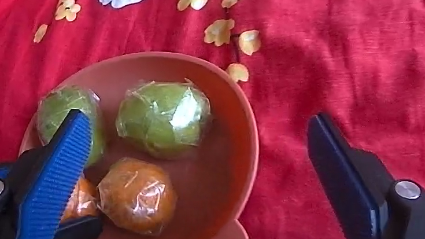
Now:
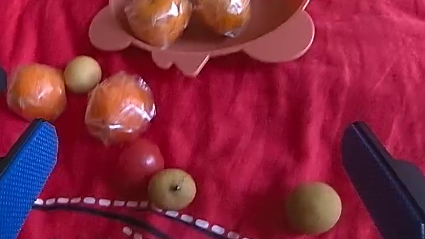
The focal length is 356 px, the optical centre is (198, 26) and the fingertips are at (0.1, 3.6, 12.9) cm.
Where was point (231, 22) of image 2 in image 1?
[144, 228]
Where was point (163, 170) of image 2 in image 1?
out of view
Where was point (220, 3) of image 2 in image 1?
[122, 211]
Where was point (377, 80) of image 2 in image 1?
out of view
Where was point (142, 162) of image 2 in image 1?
out of view
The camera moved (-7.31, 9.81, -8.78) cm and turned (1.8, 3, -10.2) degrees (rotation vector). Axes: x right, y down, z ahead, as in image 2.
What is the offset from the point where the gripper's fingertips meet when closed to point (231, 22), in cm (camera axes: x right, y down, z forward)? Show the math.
Match in image 1: (144, 228)
Lens distortion: too large to triangulate
Estimated depth ≈ 23.5 cm
Right of the camera = (x - centre x) * depth / focal length = (231 - 198) * 23.5 / 356 = 2.2 cm
Down from the camera = (y - centre y) * depth / focal length = (22 - 26) * 23.5 / 356 = -0.3 cm
From the fingertips = (right, down, depth) - fingertips = (2.2, -0.3, 23.5) - (0.1, 3.6, 12.9) = (2.1, -3.9, 10.6) cm
Between the fingers? no
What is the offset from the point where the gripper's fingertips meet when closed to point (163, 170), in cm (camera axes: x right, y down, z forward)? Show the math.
Match in image 1: out of view, so can't triangulate
Estimated depth ≈ 17.3 cm
Right of the camera ≈ -1.8 cm
Down from the camera ≈ 7.4 cm
From the fingertips = (right, down, depth) - fingertips = (-1.8, 7.4, 17.3) - (0.1, 3.6, 12.9) = (-1.9, 3.8, 4.4) cm
Between the fingers? no
